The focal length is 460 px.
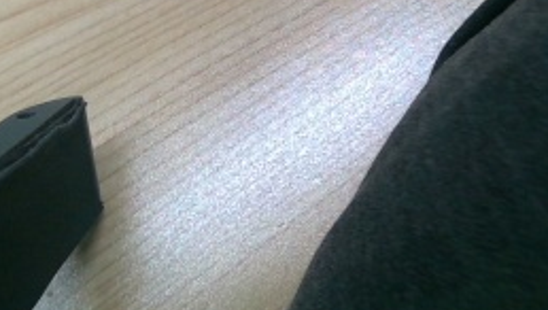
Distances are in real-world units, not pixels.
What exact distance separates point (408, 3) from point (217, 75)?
5.2 cm

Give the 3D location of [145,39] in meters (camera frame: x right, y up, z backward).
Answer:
(-0.031, 0.028, -0.110)

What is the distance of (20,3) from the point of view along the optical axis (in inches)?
4.45

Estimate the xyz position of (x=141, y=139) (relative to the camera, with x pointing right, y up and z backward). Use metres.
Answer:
(-0.029, 0.004, -0.103)

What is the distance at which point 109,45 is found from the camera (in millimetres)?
110

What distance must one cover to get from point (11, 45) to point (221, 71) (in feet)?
0.165

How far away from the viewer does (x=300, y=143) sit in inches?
4.02

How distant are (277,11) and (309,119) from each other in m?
0.030

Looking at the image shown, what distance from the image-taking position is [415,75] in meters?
0.107

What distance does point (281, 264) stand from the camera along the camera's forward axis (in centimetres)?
9.4

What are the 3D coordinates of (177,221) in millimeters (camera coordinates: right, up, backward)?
(-20, -14, -97)

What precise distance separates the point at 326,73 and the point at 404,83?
1.9cm

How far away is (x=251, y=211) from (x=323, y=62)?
0.039 meters

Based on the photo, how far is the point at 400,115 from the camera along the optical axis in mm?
104

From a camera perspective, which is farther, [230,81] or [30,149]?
[230,81]

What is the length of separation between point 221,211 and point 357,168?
3.0cm

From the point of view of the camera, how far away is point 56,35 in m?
0.110

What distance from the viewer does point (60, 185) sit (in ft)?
0.255

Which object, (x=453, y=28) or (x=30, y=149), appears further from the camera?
(x=453, y=28)

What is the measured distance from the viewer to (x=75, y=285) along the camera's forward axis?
9.3 cm
